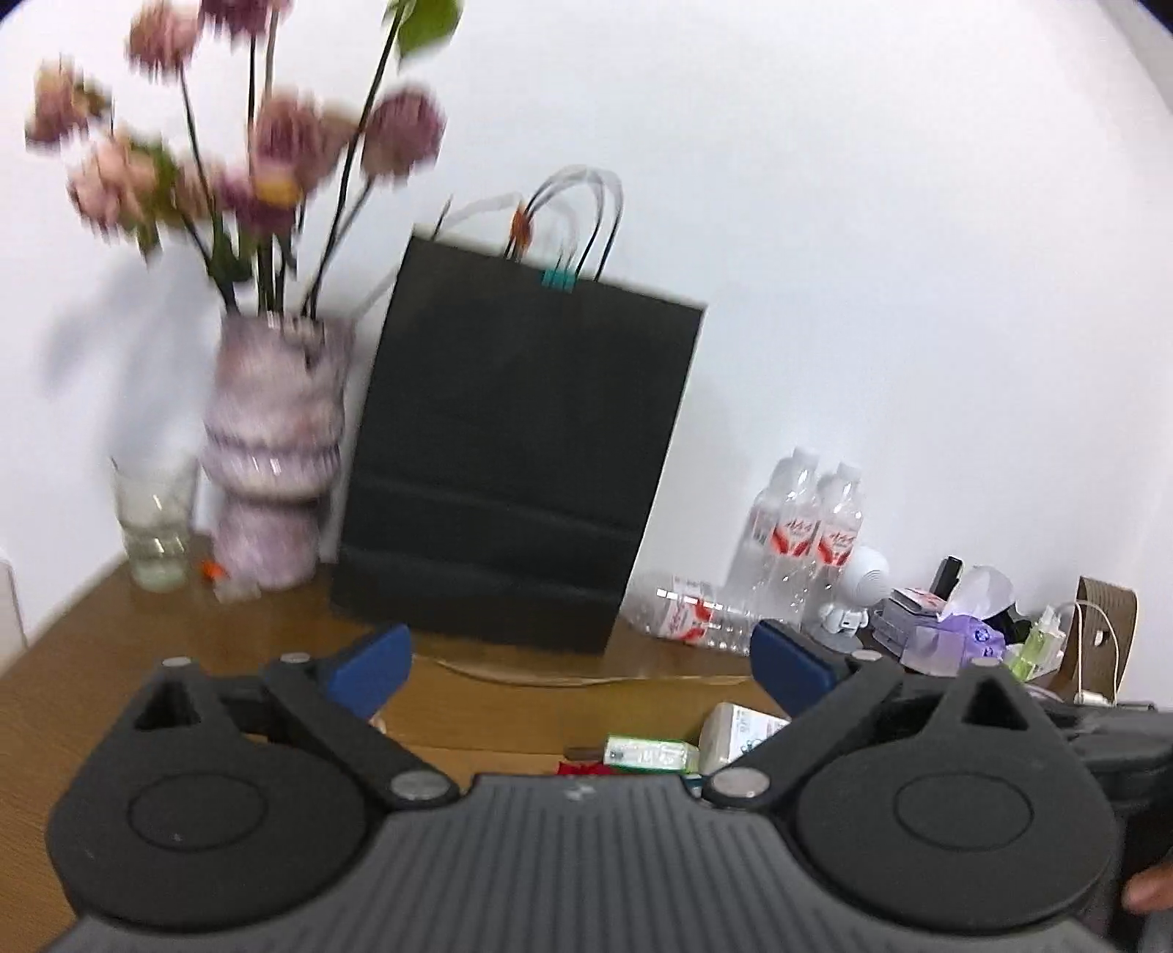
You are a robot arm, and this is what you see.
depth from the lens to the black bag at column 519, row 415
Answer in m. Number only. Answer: 0.444
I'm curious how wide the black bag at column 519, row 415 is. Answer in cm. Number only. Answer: 25.4
